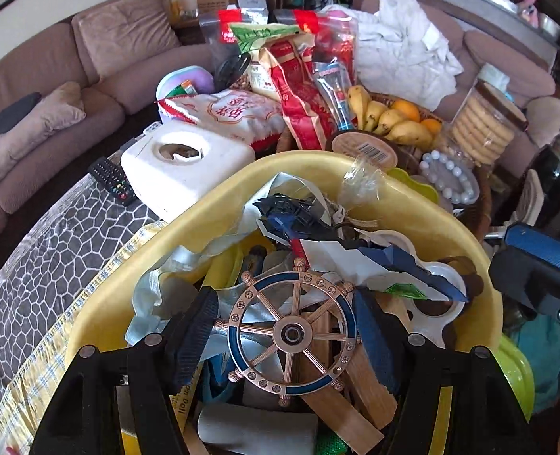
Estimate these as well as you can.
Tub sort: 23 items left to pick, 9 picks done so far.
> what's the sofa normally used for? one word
Sitting
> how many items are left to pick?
23 items
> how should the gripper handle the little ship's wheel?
Hold it lightly by the rim and lift slowly so the spokes and handles don't snap or snag.
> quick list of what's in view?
A yellow tub of odds and ends with a small ship's wheel, a white box, a remote, snack bags, bananas, a jar and a sofa.
> Depth to the yellow tub at (405, 210), please. Use mm.
Roughly 165 millimetres
> If I'm looking through this camera, how far away is the spot at (197, 359) (mm)?
Roughly 79 millimetres
> Which object, the gray roll at (258, 432) or the spot at (461, 95), has more distance to the camera?
The spot at (461, 95)
